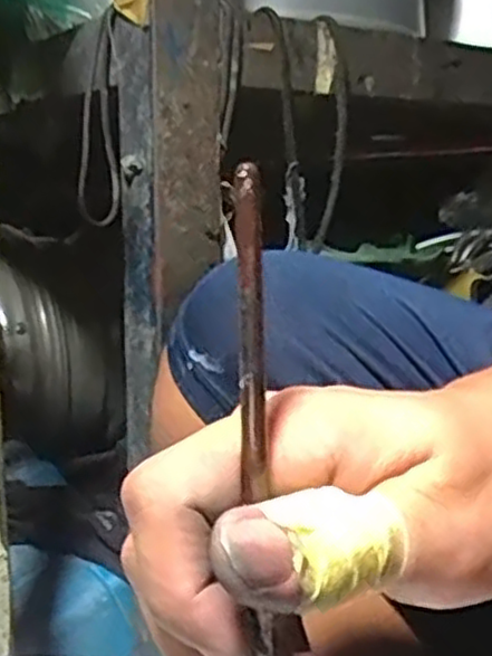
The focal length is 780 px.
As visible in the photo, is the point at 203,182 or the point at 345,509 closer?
the point at 345,509

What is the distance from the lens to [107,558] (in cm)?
57.4

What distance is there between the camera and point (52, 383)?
1.167 m

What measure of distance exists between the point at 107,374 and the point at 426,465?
3.277ft

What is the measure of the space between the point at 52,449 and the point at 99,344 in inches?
6.98

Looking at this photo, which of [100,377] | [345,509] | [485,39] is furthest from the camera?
[100,377]

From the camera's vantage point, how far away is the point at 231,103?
0.493 metres

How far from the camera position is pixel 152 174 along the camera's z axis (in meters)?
0.472

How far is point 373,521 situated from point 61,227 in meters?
1.237

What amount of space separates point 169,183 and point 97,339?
71.6cm

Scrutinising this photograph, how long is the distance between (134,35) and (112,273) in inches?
40.28

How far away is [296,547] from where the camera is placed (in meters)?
0.158

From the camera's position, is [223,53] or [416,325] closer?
[416,325]

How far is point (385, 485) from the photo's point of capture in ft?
0.613

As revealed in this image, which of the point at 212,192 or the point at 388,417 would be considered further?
the point at 212,192

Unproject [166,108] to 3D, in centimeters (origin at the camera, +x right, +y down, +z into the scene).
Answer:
(-4.7, -13.0, 46.5)

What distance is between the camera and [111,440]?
49.30 inches

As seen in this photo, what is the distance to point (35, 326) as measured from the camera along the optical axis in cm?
114.6

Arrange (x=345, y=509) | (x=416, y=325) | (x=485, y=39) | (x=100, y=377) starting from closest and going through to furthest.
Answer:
(x=345, y=509)
(x=416, y=325)
(x=485, y=39)
(x=100, y=377)

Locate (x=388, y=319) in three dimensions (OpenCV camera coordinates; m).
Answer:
(0.059, -0.004, 0.329)

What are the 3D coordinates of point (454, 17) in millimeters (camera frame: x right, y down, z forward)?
(258, -384, 981)

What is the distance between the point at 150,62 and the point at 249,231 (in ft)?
1.085

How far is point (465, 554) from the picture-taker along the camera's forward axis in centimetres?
18.3
